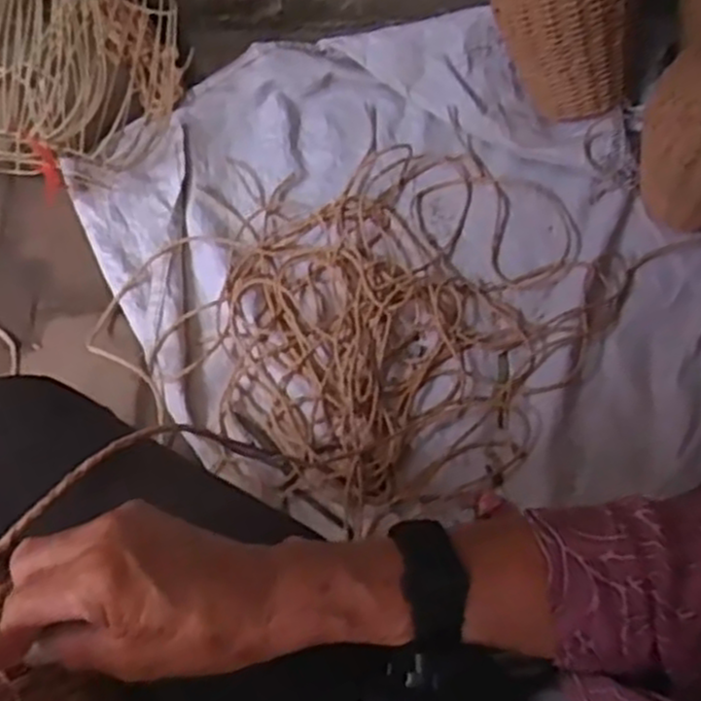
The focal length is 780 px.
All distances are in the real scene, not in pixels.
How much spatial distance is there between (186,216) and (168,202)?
0.038 metres

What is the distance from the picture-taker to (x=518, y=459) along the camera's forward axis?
36.08 inches

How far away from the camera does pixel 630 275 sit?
1038 millimetres

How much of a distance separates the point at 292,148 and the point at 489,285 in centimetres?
34.2

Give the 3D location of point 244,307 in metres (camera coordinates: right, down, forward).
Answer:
(-0.133, -0.053, 0.983)

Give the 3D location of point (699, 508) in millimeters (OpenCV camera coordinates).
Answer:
(157, 71, 349)

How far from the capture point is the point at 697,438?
946 millimetres

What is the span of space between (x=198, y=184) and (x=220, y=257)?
0.405 feet

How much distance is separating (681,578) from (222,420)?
0.666 metres

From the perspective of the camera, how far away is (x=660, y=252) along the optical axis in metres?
1.045

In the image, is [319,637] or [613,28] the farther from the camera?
[613,28]

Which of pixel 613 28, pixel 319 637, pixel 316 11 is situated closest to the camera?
pixel 319 637

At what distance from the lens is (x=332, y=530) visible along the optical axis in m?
0.876

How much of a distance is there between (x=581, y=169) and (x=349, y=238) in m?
0.330

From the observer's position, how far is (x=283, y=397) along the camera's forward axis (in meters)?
0.940

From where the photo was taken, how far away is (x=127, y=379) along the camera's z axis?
3.054ft

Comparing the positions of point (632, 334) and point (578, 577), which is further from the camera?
point (632, 334)

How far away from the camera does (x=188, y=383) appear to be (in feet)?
3.160

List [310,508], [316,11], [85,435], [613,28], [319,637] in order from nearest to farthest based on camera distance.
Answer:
[319,637] → [85,435] → [310,508] → [613,28] → [316,11]

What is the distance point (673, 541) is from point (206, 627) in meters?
0.204

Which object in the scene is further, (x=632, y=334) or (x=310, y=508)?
(x=632, y=334)

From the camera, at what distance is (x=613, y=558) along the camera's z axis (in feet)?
1.129

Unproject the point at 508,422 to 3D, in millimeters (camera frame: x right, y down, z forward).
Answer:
(188, 85, 925)
